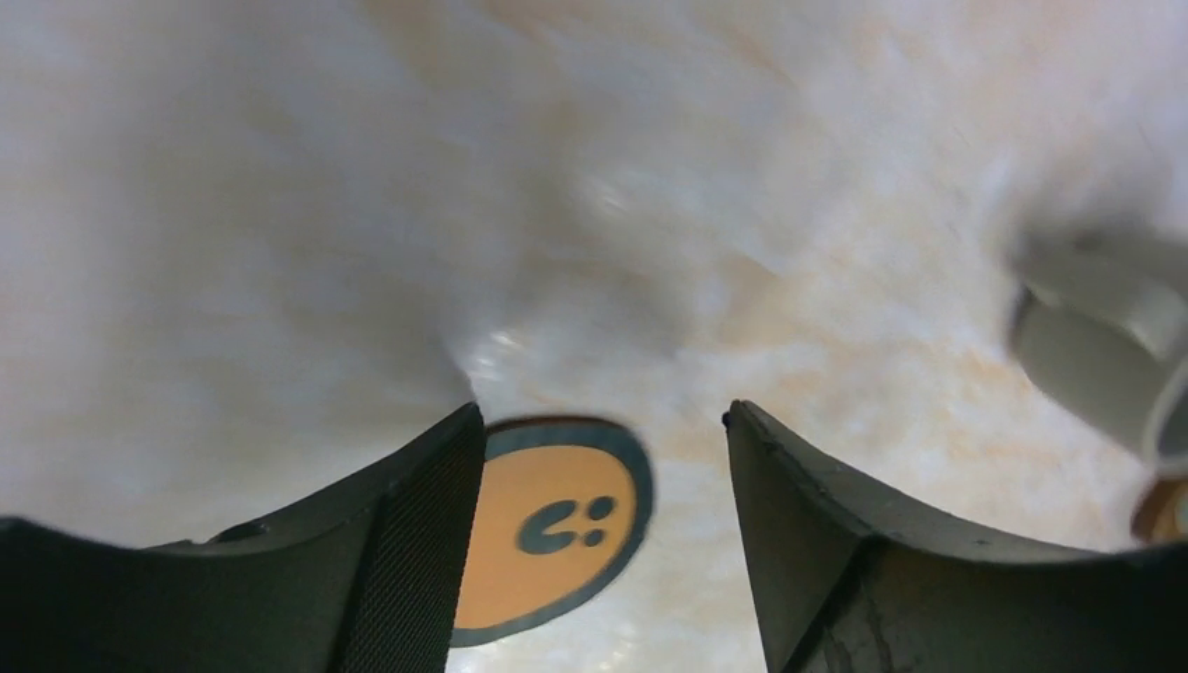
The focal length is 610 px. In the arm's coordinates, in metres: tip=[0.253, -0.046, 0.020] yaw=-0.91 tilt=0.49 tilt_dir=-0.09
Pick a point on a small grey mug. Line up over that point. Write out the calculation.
Small grey mug: at (1103, 318)
Going straight down, the gripper lands at: (589, 390)
Error right in the image ≈ 0.136 m
Error up in the image ≈ 0.014 m
Image right, in the arm's axes = (cos(yaw), sin(yaw)) = (cos(-0.91), sin(-0.91)) = (0.614, -0.790)
Image up, in the arm's axes = (-sin(yaw), cos(yaw)) = (0.790, 0.614)
Move = error right × image right + error up × image up = 0.136 × (0.614, -0.790) + 0.014 × (0.790, 0.614) = (0.095, -0.099) m
New position = tip + move = (0.253, -0.046) + (0.095, -0.099) = (0.348, -0.145) m
Distance to move = √(0.095² + (-0.099)²) = 0.137 m
Lined up to begin with (within 0.02 m)? 0.137 ≥ 0.02, so no
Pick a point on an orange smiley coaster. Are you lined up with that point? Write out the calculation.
Orange smiley coaster: at (562, 515)
Going straight down, the gripper lands at: (589, 390)
Error right in the image ≈ -0.009 m
Error up in the image ≈ -0.042 m
Image right, in the arm's axes = (cos(yaw), sin(yaw)) = (cos(-0.91), sin(-0.91)) = (0.614, -0.790)
Image up, in the arm's axes = (-sin(yaw), cos(yaw)) = (0.790, 0.614)
Move = error right × image right + error up × image up = -0.009 × (0.614, -0.790) + (-0.042) × (0.790, 0.614) = (-0.039, -0.019) m
New position = tip + move = (0.253, -0.046) + (-0.039, -0.019) = (0.214, -0.065) m
Distance to move = √((-0.039)² + (-0.019)²) = 0.043 m
Lined up (within 0.02 m)? 0.043 ≥ 0.02, so no
